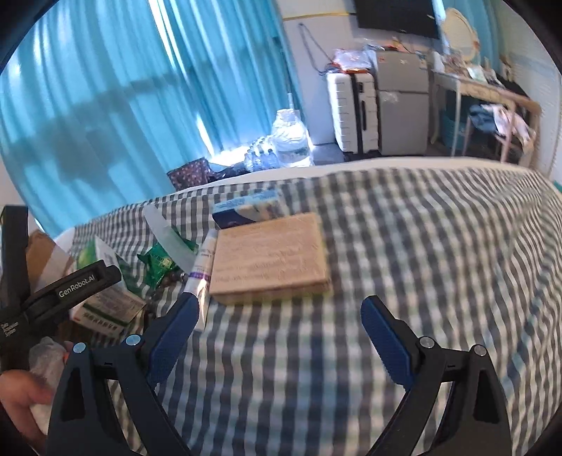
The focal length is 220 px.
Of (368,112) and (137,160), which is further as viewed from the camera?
(368,112)

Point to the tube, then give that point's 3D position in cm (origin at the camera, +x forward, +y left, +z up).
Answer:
[200, 276], at (20.6, 8.2, -4.2)

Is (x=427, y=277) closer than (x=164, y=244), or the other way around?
(x=427, y=277)

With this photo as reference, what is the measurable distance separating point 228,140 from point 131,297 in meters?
1.91

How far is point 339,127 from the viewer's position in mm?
1313

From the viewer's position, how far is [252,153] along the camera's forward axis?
4.563 ft

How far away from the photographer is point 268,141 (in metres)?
1.45

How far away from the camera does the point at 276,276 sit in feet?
0.56

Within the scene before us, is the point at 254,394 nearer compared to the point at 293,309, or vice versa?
the point at 254,394

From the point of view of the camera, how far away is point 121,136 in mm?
840

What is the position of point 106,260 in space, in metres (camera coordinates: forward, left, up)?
(0.190, 0.203, -0.029)

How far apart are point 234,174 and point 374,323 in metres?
1.49

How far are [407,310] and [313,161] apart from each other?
1.50 metres

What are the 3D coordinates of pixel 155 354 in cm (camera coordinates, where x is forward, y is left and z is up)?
(6.1, 4.6, -4.4)

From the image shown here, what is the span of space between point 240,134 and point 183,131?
533mm

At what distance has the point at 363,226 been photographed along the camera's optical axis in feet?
0.66

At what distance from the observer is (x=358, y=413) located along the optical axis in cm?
10.6

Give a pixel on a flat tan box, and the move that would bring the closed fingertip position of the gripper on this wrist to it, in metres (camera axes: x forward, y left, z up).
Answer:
(270, 259), offset (0.054, 0.010, 0.016)

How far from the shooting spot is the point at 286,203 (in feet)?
0.78

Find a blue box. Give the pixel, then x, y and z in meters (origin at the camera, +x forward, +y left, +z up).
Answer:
(245, 210), at (0.202, 0.034, 0.024)

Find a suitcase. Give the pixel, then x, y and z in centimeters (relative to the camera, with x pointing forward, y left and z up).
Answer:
[351, 112], at (116.2, -44.5, 78.0)
